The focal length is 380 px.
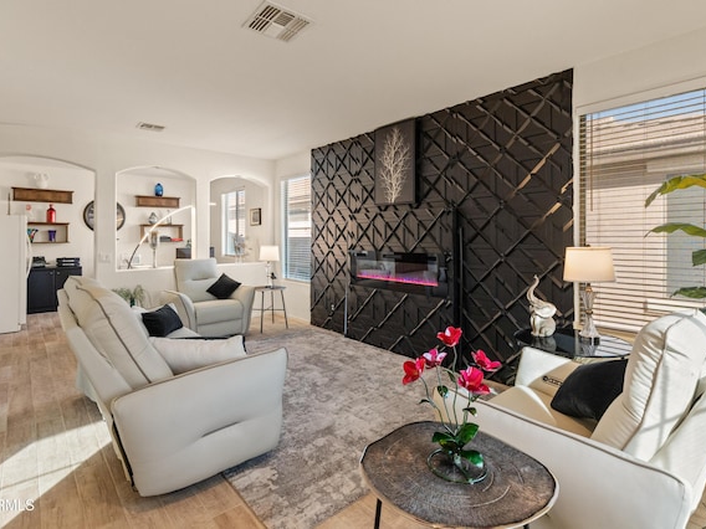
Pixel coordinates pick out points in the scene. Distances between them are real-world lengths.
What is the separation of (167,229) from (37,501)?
7.48 metres

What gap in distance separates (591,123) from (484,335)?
6.78ft

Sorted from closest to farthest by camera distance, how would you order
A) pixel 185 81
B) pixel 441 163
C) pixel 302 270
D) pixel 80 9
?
pixel 80 9
pixel 185 81
pixel 441 163
pixel 302 270

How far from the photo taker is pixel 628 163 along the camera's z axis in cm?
293

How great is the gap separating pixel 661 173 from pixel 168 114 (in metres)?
4.70

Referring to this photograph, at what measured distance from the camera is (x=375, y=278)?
4977mm

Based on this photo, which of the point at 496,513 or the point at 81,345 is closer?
the point at 496,513

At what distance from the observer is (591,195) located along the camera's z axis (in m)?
3.14

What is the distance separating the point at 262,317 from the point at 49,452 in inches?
148

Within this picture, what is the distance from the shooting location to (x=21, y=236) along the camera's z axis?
5370 millimetres

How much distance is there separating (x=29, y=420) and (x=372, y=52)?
3744mm

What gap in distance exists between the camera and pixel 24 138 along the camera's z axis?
4.59 m

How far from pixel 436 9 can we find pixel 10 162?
26.6 ft

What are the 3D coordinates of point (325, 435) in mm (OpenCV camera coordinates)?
(-193, 1164, 2609)

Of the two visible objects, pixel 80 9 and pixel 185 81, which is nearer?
pixel 80 9

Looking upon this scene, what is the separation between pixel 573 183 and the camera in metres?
3.21

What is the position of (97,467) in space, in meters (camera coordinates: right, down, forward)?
(-1.50, 1.19, 2.22)

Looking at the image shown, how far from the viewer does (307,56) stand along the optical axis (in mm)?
2959

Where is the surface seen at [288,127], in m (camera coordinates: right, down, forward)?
(-0.81, -1.74, 4.83)

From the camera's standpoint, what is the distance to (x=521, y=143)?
352 cm

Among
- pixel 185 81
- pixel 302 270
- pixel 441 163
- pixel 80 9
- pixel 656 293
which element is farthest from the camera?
pixel 302 270

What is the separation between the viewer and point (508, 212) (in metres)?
3.63

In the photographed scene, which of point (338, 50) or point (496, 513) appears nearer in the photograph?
point (496, 513)
